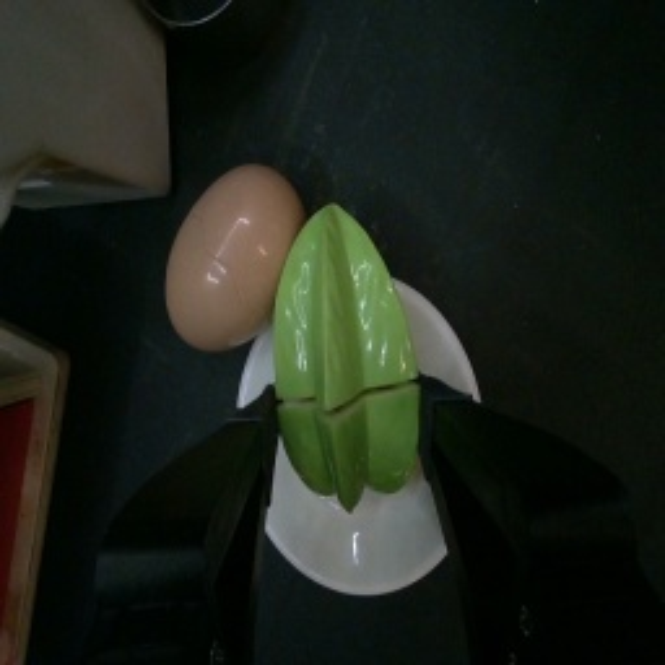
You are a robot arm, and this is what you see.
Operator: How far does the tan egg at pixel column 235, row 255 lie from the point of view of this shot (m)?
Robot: 0.145 metres
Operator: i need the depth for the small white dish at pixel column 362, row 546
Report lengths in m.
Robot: 0.179 metres
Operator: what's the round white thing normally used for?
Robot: it looks like a dish, which is normally used for holding or serving food.
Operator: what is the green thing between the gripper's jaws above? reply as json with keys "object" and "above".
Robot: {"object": "green ridged thing", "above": "white dish"}
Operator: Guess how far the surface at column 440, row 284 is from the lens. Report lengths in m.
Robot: 0.172 metres
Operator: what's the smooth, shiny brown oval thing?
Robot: it looks like an egg, maybe a toy one.
